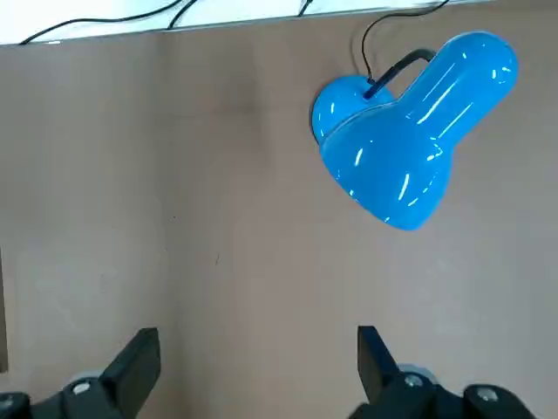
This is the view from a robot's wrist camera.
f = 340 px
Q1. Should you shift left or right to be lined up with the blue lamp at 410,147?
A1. Right.

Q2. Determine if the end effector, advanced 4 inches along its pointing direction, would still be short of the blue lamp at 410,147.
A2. No.

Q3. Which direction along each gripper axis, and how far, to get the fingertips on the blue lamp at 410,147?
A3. 3.8 inches right, then 3.5 inches up, then 3.3 inches forward.

